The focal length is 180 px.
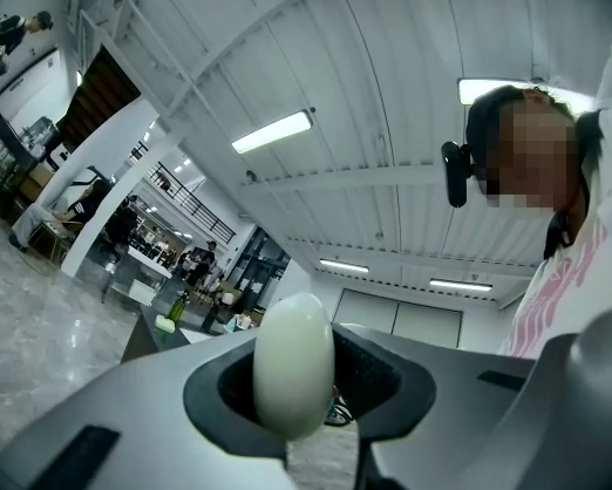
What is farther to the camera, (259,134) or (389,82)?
(259,134)

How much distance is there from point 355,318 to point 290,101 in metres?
5.207

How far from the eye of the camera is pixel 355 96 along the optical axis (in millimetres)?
1311

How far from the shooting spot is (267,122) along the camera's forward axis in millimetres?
1922

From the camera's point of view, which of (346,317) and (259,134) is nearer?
(259,134)

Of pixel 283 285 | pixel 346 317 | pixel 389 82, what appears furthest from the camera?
pixel 283 285

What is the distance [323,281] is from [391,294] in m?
2.168

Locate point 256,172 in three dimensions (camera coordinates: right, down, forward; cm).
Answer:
(-88.1, -127.1, 291.1)

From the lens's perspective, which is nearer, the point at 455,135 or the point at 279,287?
the point at 455,135

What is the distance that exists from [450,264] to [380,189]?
78.05 inches

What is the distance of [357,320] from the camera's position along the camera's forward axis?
4.818 metres

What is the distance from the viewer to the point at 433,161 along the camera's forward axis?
151.4 cm

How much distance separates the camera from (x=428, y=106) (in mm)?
1099

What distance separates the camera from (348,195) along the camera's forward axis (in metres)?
2.503

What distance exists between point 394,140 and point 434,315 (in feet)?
14.872

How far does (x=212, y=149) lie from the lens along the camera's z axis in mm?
2735

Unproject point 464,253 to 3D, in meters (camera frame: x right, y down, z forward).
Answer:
(2.643, 0.175, 2.376)

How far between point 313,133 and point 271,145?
71.3cm

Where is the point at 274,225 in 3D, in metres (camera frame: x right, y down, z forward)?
(-0.765, -0.474, 4.286)

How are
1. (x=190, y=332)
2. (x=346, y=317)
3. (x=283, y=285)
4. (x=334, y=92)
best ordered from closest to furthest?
(x=190, y=332), (x=334, y=92), (x=346, y=317), (x=283, y=285)

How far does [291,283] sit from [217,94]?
18.529 ft

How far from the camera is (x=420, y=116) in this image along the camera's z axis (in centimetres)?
121.5

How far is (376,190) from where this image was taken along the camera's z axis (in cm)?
220.0
